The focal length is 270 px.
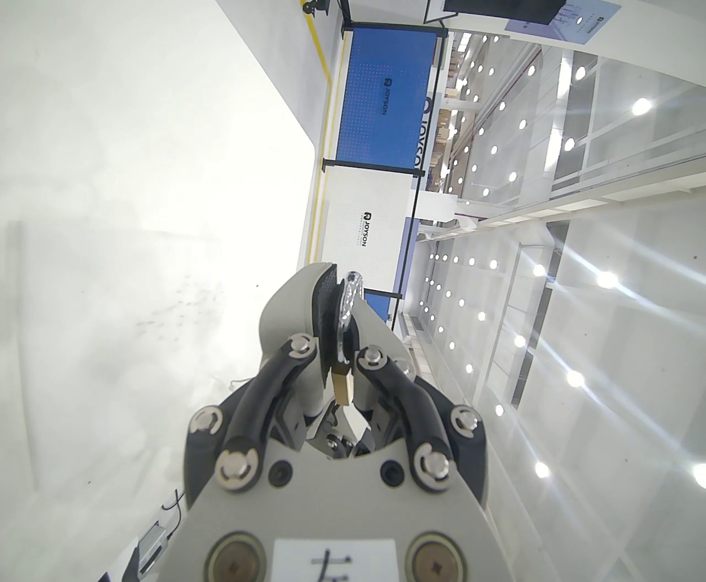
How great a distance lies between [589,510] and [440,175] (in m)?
7.806

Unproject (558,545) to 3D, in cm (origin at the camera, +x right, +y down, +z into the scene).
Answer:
(361.4, 429.0, 390.6)

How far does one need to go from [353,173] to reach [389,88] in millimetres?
981

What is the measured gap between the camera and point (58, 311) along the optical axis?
0.170m

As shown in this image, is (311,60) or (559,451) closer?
(311,60)

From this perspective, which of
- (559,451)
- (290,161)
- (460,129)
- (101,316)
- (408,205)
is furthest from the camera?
(460,129)

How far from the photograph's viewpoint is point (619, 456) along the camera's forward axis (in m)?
3.328

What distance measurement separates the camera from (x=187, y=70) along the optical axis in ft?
0.763

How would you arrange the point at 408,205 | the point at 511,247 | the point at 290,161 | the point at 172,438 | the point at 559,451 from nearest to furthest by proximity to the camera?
the point at 172,438 < the point at 290,161 < the point at 408,205 < the point at 559,451 < the point at 511,247

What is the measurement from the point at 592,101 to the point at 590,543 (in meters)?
6.831

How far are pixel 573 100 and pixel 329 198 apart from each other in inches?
185.44

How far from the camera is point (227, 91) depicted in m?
0.294

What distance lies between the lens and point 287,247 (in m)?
0.601

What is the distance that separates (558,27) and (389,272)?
2.881 m

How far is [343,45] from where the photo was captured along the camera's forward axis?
2831 millimetres

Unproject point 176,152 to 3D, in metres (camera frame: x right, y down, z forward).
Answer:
(-0.160, -0.133, 0.246)

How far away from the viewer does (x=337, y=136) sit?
3.026m

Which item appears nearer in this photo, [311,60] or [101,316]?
[101,316]

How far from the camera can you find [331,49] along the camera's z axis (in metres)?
2.554

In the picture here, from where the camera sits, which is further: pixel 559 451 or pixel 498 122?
pixel 498 122

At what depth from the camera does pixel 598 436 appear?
367.1cm

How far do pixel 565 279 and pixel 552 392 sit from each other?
80.76 inches

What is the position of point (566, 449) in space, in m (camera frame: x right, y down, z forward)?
(3.743, 2.661, 4.132)
